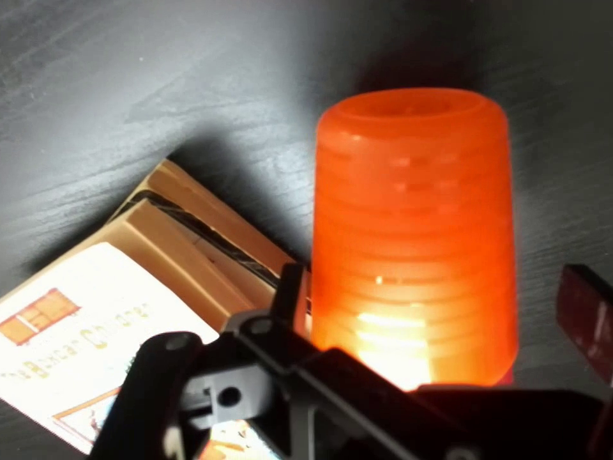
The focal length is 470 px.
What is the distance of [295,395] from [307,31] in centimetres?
12.2

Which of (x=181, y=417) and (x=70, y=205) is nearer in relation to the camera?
(x=181, y=417)

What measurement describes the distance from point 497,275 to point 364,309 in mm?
42

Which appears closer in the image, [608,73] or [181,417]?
[181,417]

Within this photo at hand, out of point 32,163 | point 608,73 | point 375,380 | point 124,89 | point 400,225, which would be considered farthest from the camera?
point 32,163

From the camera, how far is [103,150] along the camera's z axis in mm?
196

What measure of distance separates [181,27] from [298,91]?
0.04m

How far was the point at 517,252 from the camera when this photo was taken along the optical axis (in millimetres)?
202

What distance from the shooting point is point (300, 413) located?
96mm

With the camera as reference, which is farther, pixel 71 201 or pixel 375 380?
pixel 71 201

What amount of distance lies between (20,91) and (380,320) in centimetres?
15.9

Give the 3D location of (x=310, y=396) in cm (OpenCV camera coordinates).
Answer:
(0.1, 3.2, 9.0)

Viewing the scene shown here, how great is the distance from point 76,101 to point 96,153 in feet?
0.07

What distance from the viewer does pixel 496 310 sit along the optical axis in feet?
0.46

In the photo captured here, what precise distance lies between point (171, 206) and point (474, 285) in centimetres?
11.3

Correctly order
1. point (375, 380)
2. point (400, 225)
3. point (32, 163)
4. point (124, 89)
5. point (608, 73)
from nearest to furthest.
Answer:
point (375, 380)
point (400, 225)
point (608, 73)
point (124, 89)
point (32, 163)

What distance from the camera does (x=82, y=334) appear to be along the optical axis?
0.606 feet

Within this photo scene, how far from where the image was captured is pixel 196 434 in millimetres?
111

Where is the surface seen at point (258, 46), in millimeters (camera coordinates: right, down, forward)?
(-16, -64, 166)

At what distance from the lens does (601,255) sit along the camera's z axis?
19.8 centimetres

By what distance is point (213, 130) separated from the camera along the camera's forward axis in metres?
0.19

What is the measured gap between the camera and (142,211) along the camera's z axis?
16.5 centimetres

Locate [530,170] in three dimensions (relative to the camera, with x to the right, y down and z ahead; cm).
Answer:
(8.9, -2.3, 18.0)
